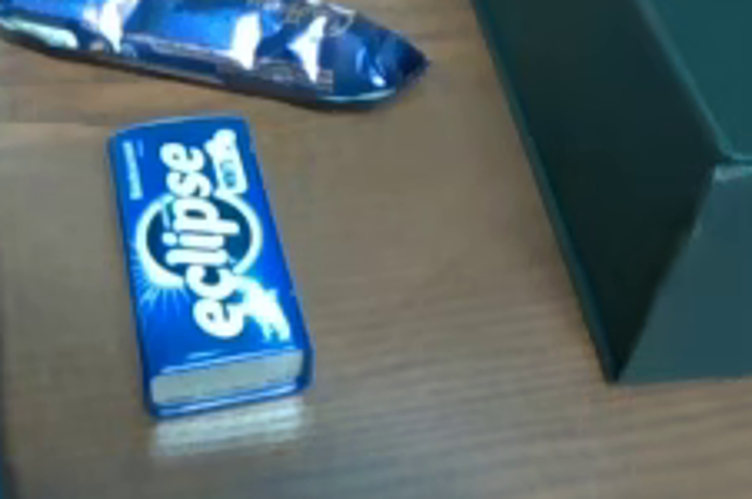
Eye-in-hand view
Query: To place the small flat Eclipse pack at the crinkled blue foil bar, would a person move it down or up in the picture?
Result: up
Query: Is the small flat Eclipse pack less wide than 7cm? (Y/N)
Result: Y
